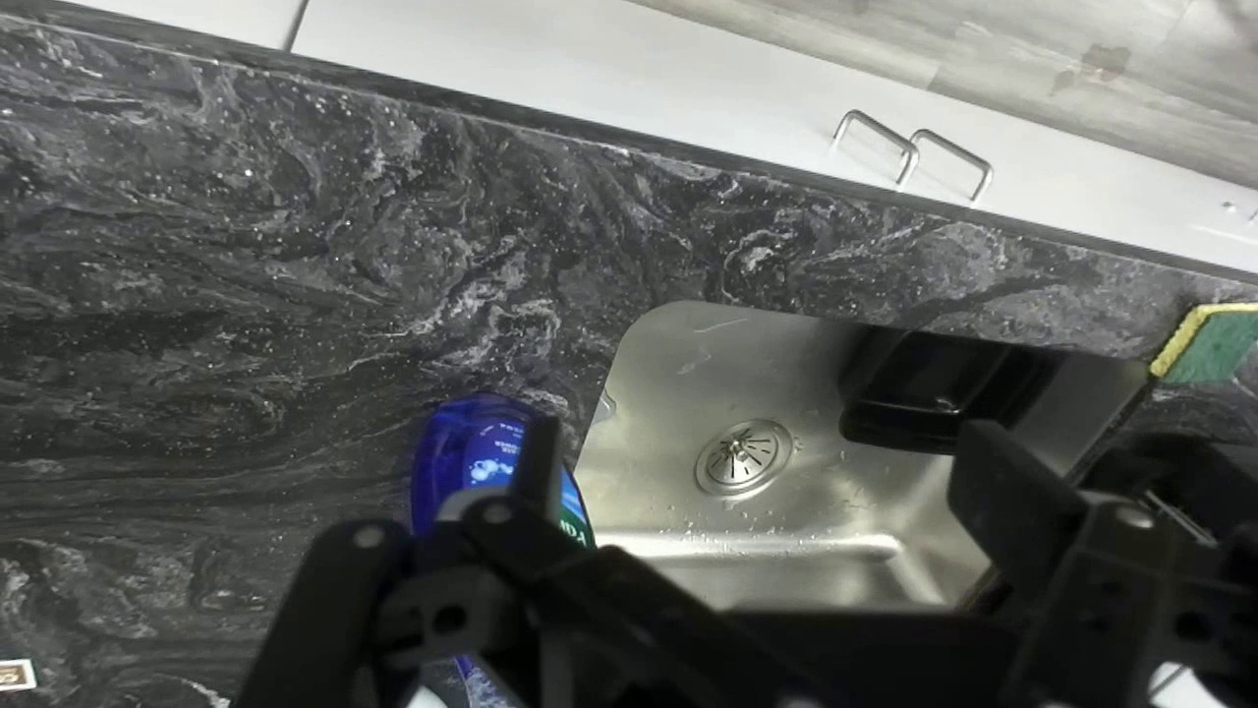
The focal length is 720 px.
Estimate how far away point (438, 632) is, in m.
0.114
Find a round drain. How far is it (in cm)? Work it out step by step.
Pixel: (744, 455)
Opposite edges: (702, 487), (784, 428)
Apparent size = sqrt((784 - 702)^2 + (487 - 428)^2) = 101 px
Physical size ≈ 11.3 cm
Distance from the camera = focal length * physical size / apparent size = 720 * 11.3 / 101 = 80.6 cm
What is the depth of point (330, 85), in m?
0.333
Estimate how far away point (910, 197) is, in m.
0.473
